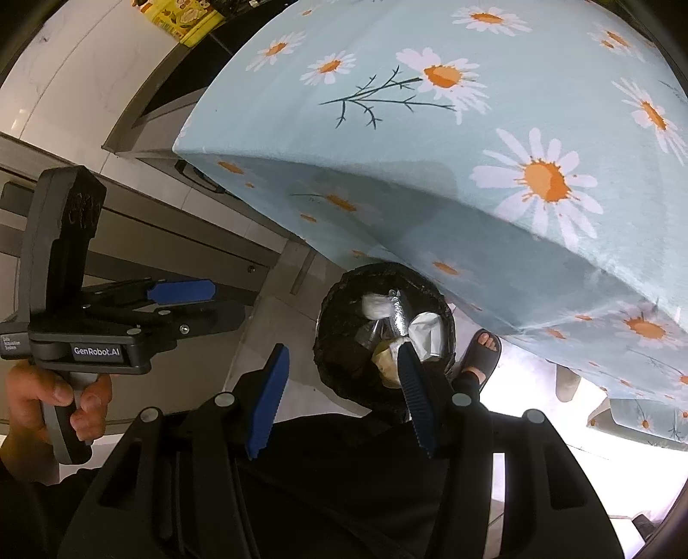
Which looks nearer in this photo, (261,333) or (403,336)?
(403,336)

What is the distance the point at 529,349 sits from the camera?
1.280 feet

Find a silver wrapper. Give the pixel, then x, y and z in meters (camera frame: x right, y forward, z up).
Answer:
(398,317), at (0.108, 0.480, -0.058)

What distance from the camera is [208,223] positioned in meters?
0.80

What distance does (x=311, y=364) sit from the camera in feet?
3.45

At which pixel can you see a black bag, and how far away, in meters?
[340,302], 0.488 meters

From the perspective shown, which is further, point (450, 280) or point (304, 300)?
point (304, 300)

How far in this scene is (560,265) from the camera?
0.264ft

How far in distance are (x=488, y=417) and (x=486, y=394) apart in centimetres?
92.5

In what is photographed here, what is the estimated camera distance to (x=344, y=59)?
12.5 cm

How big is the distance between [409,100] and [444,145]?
3.4 cm

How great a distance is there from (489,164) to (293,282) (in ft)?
3.57

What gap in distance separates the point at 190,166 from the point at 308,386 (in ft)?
3.08

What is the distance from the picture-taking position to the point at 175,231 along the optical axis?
0.71 m

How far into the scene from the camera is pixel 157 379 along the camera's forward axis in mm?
836

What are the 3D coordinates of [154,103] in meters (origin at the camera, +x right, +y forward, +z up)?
(-0.408, 0.362, 0.397)

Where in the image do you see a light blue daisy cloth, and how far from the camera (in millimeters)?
(494, 151), 82 millimeters

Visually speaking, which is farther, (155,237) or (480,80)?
(155,237)

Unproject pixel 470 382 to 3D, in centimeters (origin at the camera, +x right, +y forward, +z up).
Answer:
(41.6, 73.4, -30.9)

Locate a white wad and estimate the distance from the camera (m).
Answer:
(376,303), 0.503 m

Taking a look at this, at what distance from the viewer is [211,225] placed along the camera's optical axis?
32.10 inches
